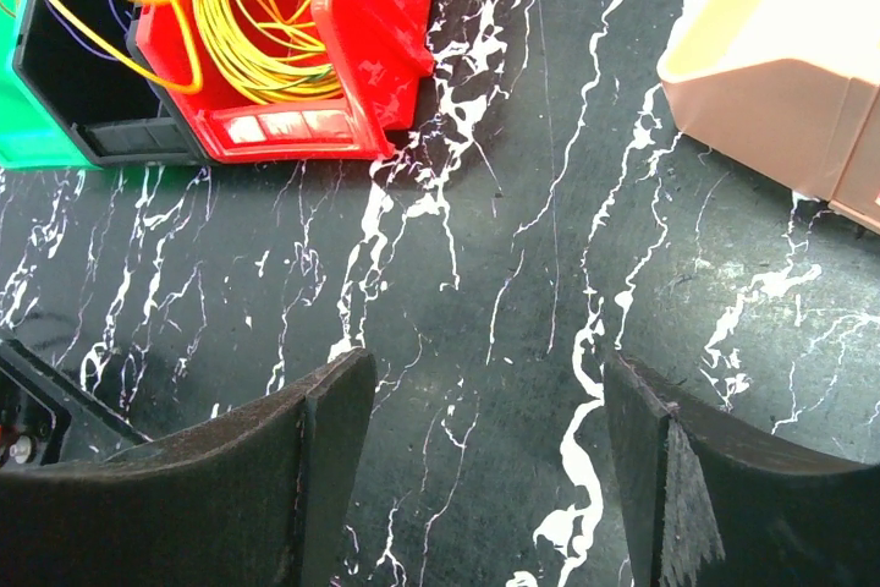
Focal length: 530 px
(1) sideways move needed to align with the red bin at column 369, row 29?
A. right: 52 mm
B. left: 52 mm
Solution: B
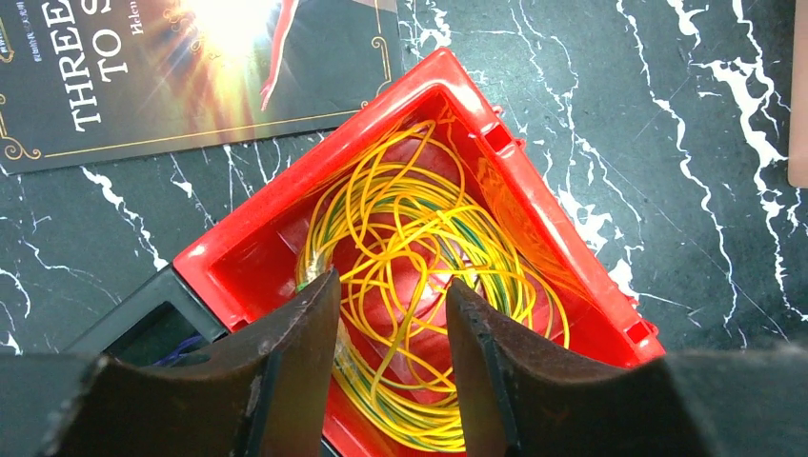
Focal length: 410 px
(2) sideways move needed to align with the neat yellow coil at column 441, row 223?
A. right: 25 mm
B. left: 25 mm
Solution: A
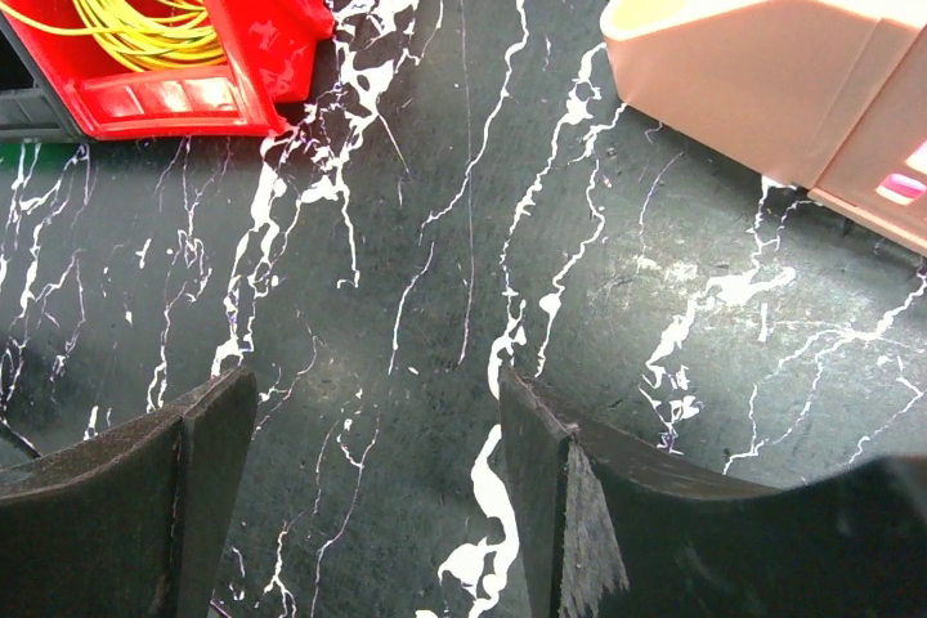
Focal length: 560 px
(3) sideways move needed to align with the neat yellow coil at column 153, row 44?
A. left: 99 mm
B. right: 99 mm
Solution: A
